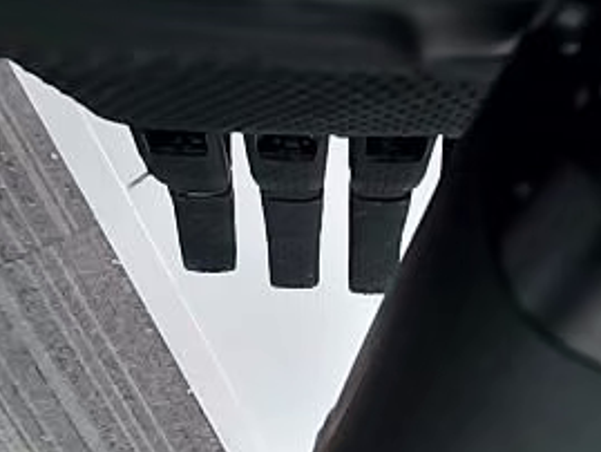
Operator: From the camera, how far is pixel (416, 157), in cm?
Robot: Maybe 12.6 cm.
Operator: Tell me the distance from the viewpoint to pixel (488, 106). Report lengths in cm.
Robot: 4.4 cm or so.
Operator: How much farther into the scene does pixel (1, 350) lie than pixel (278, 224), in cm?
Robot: Pixel (1, 350) sits 40.8 cm further back.
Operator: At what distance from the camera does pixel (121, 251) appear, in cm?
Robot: Estimated at 62.7 cm.
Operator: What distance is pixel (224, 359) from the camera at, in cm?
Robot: It's 56.2 cm away.
